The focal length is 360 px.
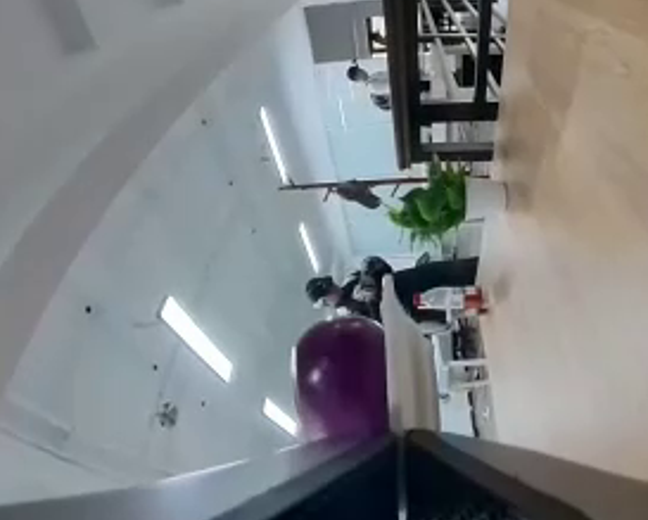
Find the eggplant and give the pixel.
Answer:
[342, 378]

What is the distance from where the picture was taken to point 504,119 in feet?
2.133

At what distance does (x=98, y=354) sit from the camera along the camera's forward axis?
271.2cm

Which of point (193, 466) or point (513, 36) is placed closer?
point (513, 36)

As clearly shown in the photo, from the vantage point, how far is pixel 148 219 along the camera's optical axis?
340.5 cm

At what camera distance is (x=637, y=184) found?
0.751 feet

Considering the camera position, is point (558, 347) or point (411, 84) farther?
point (411, 84)

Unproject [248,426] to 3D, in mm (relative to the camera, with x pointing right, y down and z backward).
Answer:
(-1140, 2356, -4955)

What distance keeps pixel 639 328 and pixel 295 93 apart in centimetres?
553.9

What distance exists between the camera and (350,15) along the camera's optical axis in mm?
4348

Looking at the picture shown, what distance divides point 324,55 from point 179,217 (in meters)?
3.004

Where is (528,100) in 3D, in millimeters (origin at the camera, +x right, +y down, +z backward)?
(323, -264, -492)

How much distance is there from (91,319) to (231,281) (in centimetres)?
228.8

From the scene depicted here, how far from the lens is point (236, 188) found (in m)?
5.085

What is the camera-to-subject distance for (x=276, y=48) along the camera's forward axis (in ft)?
15.269

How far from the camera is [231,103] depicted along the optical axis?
4.901 metres

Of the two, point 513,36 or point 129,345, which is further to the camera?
point 129,345

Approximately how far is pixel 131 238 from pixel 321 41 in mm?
3588
